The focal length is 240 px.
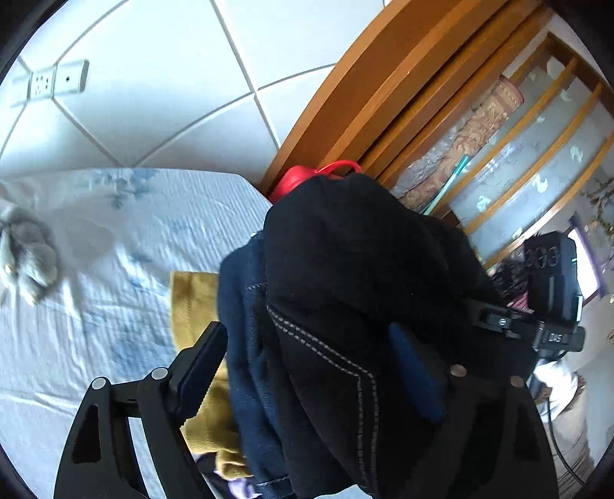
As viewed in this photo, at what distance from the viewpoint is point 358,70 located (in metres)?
0.389

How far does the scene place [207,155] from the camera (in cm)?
55.8

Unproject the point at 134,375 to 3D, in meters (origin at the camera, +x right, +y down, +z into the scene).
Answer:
(-0.211, 0.143, 0.213)

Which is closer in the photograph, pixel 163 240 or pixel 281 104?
pixel 163 240

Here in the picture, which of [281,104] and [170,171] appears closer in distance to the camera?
[170,171]

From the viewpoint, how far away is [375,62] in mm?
376

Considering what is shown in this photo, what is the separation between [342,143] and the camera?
21.65 inches

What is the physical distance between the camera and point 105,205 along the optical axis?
297 millimetres

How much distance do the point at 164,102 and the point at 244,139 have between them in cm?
24.8

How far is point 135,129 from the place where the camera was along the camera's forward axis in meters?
0.384

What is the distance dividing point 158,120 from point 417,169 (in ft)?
2.710

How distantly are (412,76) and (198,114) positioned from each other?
0.520 meters

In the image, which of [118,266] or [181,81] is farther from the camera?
[181,81]

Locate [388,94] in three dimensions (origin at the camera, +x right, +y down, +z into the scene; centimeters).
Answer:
(20.2, -39.5, 43.5)

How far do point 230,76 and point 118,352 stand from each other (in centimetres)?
55.9

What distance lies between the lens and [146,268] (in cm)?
29.5

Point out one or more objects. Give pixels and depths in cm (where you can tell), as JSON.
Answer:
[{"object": "dark denim garment", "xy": [345, 307]}, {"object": "wall socket", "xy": [50, 82]}, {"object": "mustard-yellow cloth", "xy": [191, 303]}, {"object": "grey soft toy", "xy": [29, 255]}, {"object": "white padded headboard", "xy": [161, 85], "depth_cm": 32.8}, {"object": "pale blue bedsheet", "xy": [115, 237], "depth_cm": 28.7}]

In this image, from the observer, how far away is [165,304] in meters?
0.286
